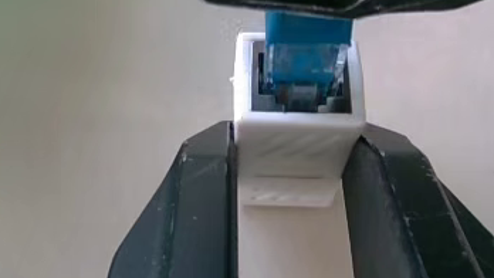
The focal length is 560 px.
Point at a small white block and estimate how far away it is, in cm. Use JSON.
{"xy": [291, 152], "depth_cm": 9.3}
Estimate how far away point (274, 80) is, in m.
0.087
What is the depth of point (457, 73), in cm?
12.8
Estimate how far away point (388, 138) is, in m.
0.088
